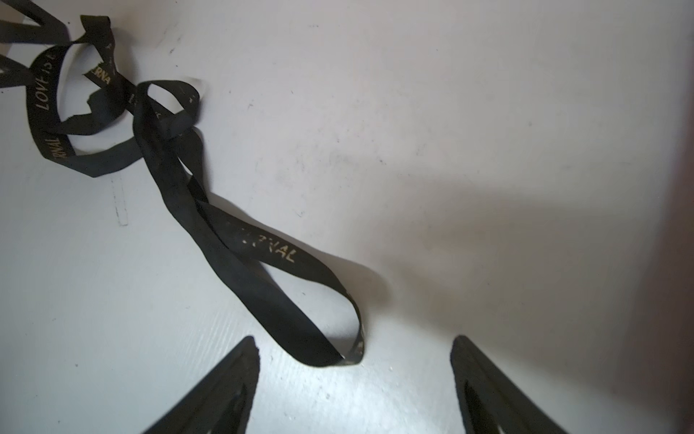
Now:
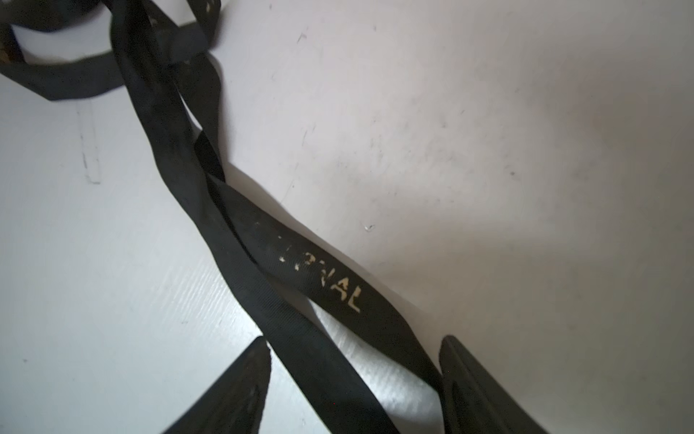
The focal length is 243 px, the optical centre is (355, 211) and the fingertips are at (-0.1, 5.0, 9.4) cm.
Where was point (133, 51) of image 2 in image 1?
[147, 134]
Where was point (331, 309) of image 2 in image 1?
[276, 264]
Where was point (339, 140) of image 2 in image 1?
[277, 163]
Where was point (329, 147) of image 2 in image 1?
[272, 168]
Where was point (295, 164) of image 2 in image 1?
[252, 184]
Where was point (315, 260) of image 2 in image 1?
[265, 238]
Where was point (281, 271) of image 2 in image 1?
[244, 249]
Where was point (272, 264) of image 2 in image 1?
[238, 247]
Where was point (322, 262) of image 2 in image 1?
[270, 239]
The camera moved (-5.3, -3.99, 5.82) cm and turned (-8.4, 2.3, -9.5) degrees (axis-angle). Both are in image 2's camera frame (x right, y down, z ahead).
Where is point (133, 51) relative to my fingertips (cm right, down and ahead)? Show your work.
Same point in image 1: (147, 134)
Lens distortion: small
Corrected for the turn = (147, 134) rotated by (8.4, -2.3, 9.5) degrees = (134, 50)
Shift in x = 134 - 133 = 1 px, too small to triangulate
Depth by eye: about 14.4 cm
Right of the camera: about -13.2 cm
Down from the camera: about -8.9 cm
From the fingertips = (right, down, depth) - fingertips = (-13.2, -8.9, 14.4) - (-0.1, 5.0, 9.4) = (-13.1, -13.9, 5.0) cm
Between the fingers? no
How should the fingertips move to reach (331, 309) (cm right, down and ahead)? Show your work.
Same point in image 1: (276, 264)
Lens distortion: small
Corrected for the turn = (276, 264) rotated by (8.4, -2.3, 9.5) degrees = (262, 214)
Shift in y = 214 - 309 = -95 px
Pixels from centre = 214 - 211 = 3 px
Depth = (focal length * move down - pixels from centre * move ahead) / shift = (243 * (-3.99) - 3 * 5.82) / (-95) = (-969.57 - 17.46) / (-95) = -987.03 / (-95) = 10.4 cm
Right of the camera: about -1.0 cm
Down from the camera: about 3.9 cm
From the fingertips = (right, down, depth) - fingertips = (-1.0, 3.9, 10.4) - (-0.1, 5.0, 9.4) = (-0.9, -1.1, 1.0) cm
Between the fingers? maybe
